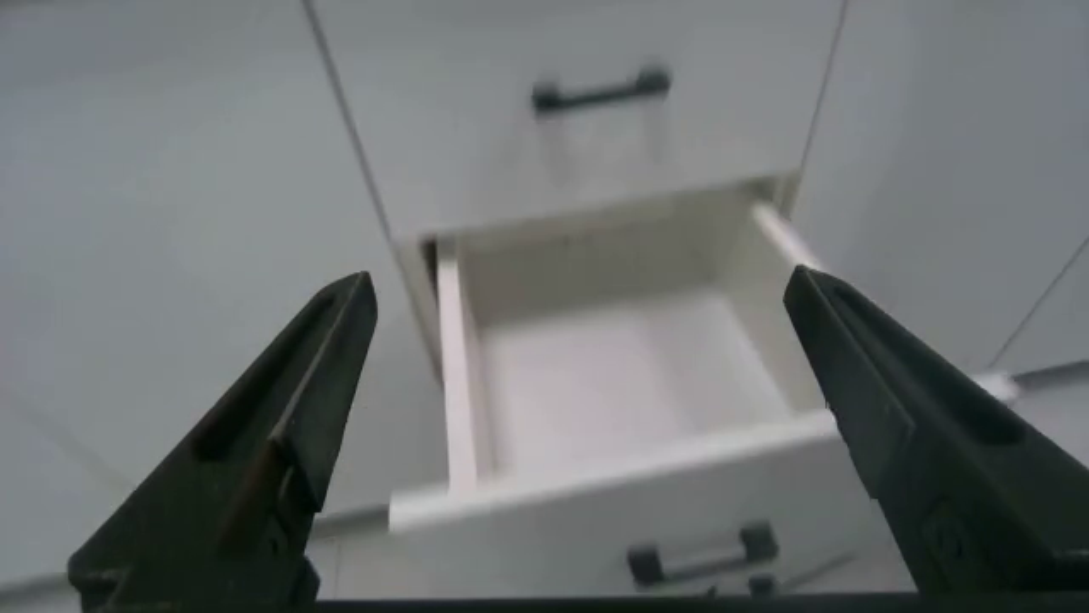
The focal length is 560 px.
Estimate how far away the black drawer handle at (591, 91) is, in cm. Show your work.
Actual size ≈ 11.0 cm
Opposite edges: (533, 100), (671, 80)
Size in pixels = √((671 - 533)² + (100 - 80)²) = 139 px
Distance = focal length · actual size / size in pixels = 560 · 11.0 / 139 = 44.3 cm
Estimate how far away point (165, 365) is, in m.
0.546
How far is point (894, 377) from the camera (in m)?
0.089
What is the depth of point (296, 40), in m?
0.374
